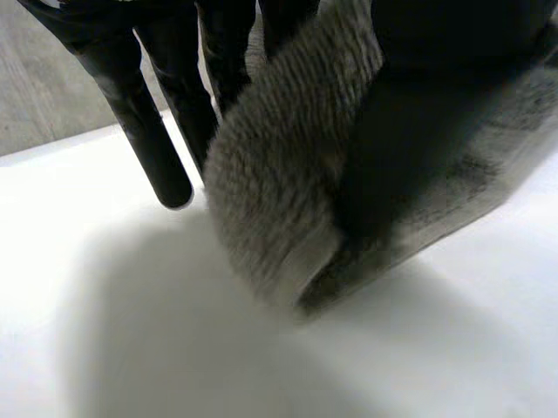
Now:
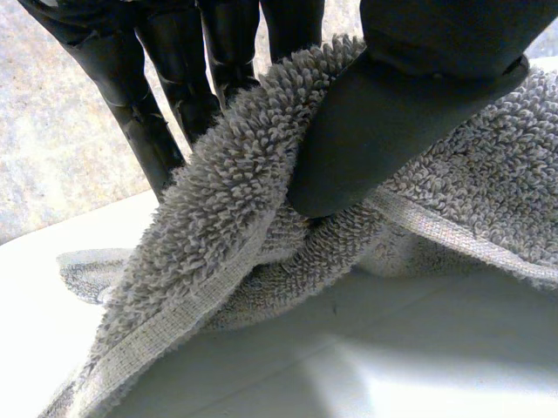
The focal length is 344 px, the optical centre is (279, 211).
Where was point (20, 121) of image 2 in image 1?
out of view
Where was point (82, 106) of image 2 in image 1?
out of view
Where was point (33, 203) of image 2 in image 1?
out of view
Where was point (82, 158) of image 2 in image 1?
out of view
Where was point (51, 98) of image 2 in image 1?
out of view
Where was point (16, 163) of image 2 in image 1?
out of view
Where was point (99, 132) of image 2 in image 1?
out of view
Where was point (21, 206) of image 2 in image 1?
out of view
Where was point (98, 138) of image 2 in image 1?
out of view
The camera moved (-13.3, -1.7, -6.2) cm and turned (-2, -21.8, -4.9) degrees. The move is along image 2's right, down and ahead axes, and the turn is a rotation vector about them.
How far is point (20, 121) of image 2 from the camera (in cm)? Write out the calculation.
Same point in image 1: out of view, so can't triangulate
Depth by eye ~ 55.9 cm
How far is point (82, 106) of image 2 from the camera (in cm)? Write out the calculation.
Same point in image 1: out of view, so can't triangulate
Depth by eye ~ 58.1 cm
